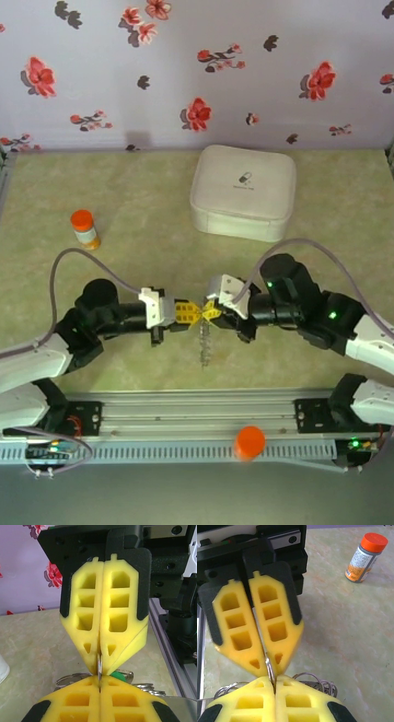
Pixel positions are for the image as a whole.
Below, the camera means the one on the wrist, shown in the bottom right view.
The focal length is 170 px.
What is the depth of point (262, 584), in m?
0.102
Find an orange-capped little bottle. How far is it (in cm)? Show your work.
Position in the image: (362, 556)
Edge pixels: (355, 551), (374, 563)
Apparent size = √((374 − 355)² + (563 − 551)²) = 22 px
Actual size ≈ 5.0 cm
Distance from the camera = focal length × actual size ÷ apparent size = 170 × 5.0 ÷ 22 = 38.6 cm
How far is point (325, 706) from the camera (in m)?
0.061
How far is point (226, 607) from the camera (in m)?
0.106
